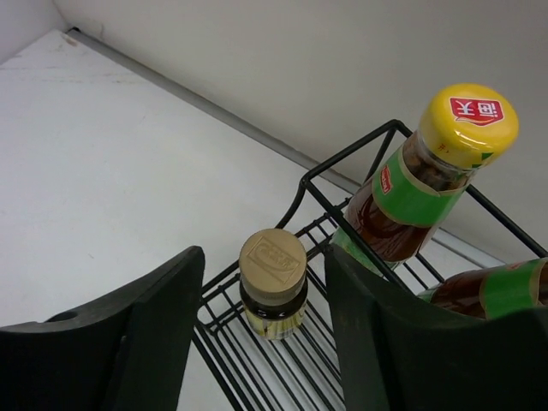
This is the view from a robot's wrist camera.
> The gripper must shift which way to line up with the rack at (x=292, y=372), left or right? Tell me briefly.
Should be right.
> What is the Euclidean distance from the gripper fingertips to the tall bottle at (x=468, y=123) (centimeters)? Tell me briefly.
Something like 9.4 cm.
> Give the along-axis distance from the fingertip plane to the rack. (in centimeters) Tell me briefly.
About 2.1 cm.
